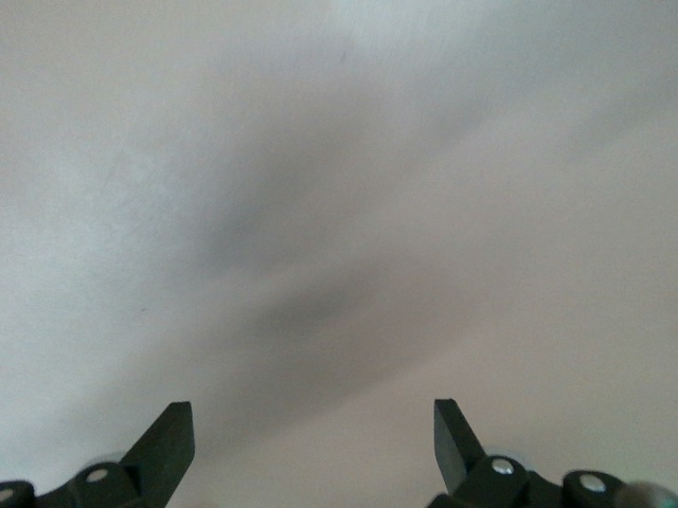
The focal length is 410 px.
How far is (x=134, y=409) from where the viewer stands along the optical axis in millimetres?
392

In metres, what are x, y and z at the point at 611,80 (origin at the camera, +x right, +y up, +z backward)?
(0.166, 0.107, -0.249)

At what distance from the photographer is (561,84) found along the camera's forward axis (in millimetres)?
250

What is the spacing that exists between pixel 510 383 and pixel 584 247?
0.458ft

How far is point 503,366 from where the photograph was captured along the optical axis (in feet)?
1.17

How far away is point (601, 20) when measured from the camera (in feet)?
0.77

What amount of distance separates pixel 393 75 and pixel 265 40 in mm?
79

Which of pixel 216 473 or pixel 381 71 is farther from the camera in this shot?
pixel 216 473

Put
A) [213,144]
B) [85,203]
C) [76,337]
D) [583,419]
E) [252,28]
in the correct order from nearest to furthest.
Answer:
[252,28]
[213,144]
[85,203]
[76,337]
[583,419]

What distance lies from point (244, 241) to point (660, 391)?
1.269 feet

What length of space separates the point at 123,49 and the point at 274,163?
0.368 feet

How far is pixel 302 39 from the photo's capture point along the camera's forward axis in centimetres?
24.2

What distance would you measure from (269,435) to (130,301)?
188 millimetres

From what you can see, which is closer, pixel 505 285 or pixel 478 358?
pixel 505 285

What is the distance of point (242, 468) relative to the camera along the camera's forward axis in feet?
1.41

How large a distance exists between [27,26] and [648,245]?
43.6cm

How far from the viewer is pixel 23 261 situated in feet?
1.05

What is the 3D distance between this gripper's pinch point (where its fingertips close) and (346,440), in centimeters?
27.3

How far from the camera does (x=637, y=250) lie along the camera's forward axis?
30.1 centimetres

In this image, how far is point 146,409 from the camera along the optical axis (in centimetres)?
39.2

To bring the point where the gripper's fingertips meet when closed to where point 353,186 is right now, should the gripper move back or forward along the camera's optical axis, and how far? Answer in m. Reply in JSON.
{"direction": "forward", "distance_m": 0.120}

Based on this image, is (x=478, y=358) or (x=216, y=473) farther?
(x=216, y=473)

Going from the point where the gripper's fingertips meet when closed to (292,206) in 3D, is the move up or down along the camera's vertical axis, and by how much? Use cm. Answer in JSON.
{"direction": "up", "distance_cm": 9.4}

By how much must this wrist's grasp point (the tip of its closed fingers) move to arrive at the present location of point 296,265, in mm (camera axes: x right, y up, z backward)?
(-24, 53, -150)

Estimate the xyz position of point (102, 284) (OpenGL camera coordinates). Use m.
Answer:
(-0.192, -0.023, -0.327)

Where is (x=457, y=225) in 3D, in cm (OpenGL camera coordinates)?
(8.3, 2.1, -29.6)

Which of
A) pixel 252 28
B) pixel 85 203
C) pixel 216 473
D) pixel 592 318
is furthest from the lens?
pixel 216 473
